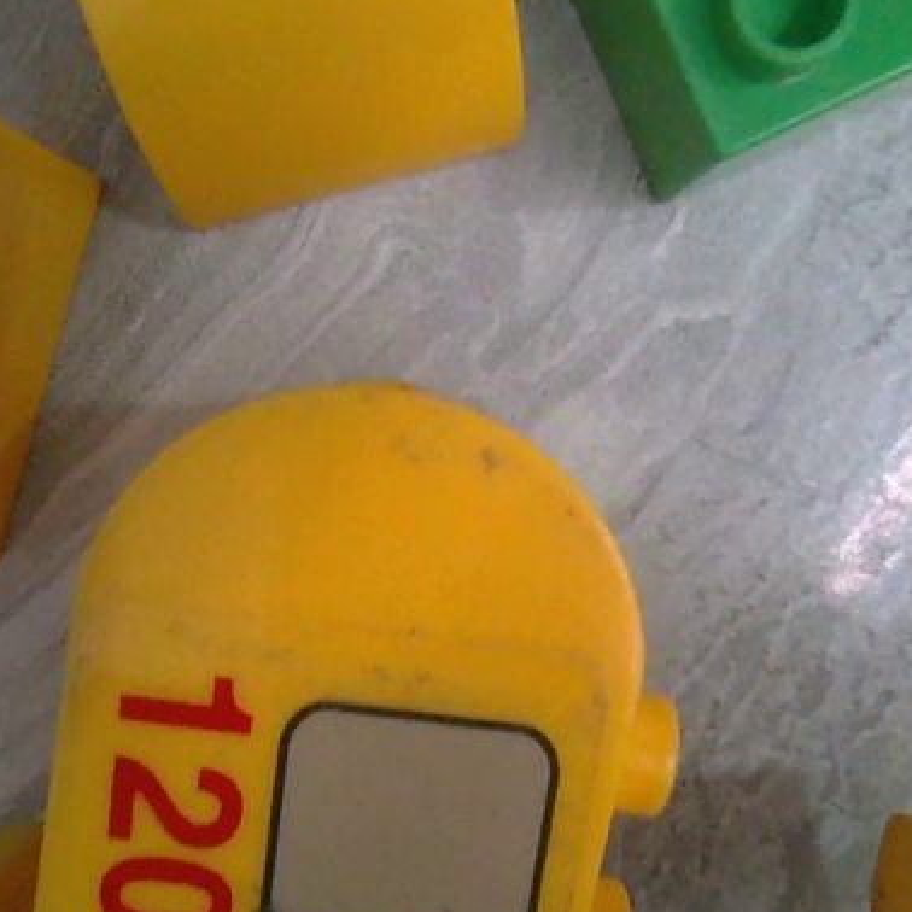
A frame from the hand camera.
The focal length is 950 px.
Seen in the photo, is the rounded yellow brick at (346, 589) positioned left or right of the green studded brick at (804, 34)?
Left.
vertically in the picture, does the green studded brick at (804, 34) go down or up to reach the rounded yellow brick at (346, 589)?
Down.
